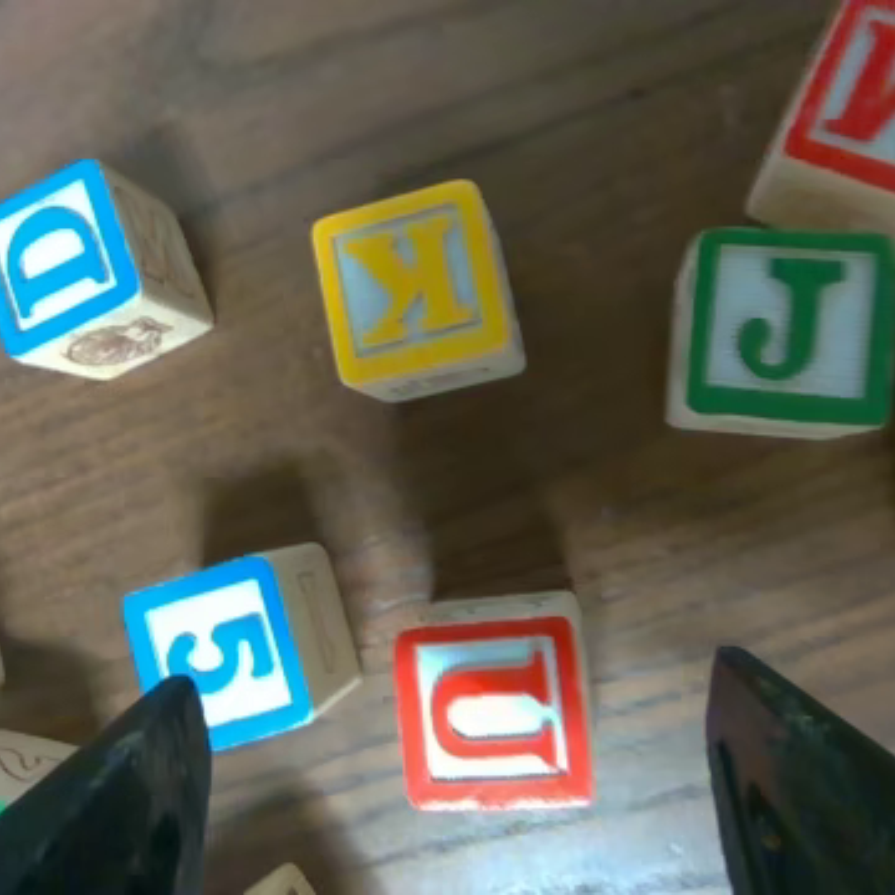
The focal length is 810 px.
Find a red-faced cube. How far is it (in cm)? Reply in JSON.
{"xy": [488, 667], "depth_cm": 12.9}
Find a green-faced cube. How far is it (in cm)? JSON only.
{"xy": [786, 309], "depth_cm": 12.4}
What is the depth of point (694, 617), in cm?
15.2
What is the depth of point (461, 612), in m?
0.15
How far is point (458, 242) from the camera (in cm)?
13.5
